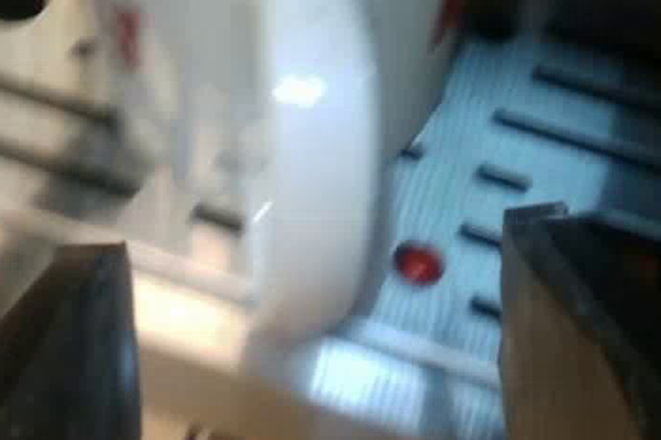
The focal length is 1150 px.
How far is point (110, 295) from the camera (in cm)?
11.4
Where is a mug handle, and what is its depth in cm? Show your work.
Location: (318, 74)
Opposite edges: (266, 144), (378, 143)
Span in the image = sqrt((378 - 266)^2 + (144 - 143)^2) = 112 px
Actual span ≈ 1.6 cm
Distance from the camera = focal length * actual span / span in the image = 1150 * 1.6 / 112 = 16.4 cm
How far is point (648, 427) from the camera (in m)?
0.085
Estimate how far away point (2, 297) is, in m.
0.236
